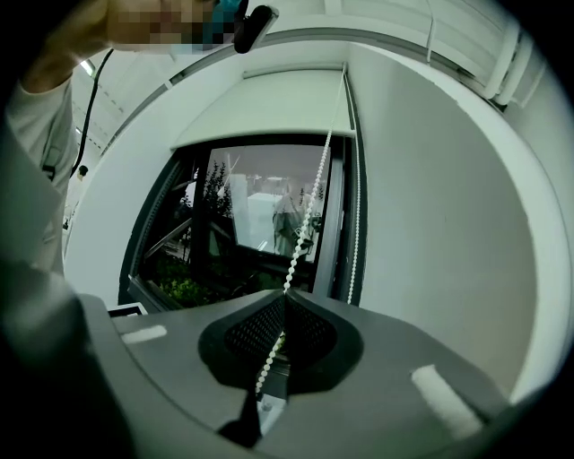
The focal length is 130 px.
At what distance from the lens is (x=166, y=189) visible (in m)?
0.453

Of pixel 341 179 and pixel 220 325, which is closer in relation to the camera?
pixel 220 325

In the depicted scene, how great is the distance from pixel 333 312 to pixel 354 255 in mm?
182

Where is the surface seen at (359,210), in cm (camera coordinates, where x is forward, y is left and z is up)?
(24.8, -13.9, 3.3)

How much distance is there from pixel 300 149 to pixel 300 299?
590 millimetres

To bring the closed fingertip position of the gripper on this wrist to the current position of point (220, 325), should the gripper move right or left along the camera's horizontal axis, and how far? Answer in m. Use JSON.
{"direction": "left", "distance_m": 0.025}

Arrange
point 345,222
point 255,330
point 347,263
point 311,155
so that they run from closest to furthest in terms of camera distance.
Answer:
point 255,330 → point 347,263 → point 345,222 → point 311,155

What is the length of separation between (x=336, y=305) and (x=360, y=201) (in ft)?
0.767

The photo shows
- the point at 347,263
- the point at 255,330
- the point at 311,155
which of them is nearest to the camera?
the point at 255,330

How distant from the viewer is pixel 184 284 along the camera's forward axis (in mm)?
733

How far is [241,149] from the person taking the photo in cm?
57.7

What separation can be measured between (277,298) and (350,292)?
168mm

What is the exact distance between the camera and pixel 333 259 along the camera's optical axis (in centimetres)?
26.4

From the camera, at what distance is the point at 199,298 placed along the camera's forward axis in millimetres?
714

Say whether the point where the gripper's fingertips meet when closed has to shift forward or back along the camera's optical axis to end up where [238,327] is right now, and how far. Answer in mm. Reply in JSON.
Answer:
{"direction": "back", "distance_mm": 48}

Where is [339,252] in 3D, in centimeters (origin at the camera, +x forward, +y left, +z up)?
(27.0, -10.6, -5.3)

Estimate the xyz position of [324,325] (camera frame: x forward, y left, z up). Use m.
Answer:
(0.064, -0.020, -0.055)

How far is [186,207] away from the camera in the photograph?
0.602 m

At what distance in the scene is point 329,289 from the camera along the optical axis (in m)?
0.247

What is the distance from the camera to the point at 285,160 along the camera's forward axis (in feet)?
1.807

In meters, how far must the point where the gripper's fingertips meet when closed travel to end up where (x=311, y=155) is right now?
0.562

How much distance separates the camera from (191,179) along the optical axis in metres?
0.577

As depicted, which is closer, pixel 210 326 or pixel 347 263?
pixel 210 326

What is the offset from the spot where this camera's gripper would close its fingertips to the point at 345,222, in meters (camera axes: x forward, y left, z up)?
(0.184, -0.135, 0.063)

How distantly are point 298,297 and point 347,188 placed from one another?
30.5cm

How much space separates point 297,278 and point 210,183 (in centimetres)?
76.8
